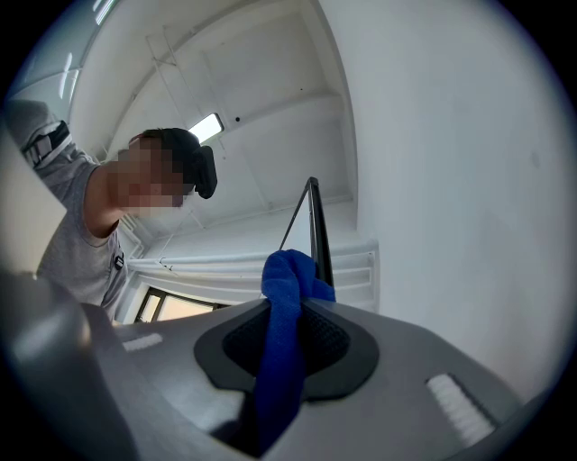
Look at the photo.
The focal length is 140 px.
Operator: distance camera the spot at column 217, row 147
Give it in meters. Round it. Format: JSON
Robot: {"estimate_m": 1.6}
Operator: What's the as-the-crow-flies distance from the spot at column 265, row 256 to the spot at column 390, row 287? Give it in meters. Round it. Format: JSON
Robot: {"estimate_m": 0.9}
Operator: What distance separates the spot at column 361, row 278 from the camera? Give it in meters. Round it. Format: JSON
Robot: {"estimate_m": 1.2}
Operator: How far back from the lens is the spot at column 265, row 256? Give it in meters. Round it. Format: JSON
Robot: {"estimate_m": 1.1}
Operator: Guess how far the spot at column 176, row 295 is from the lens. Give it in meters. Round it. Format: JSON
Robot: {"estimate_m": 2.2}
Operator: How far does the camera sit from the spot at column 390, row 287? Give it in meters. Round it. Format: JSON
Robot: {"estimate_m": 0.7}
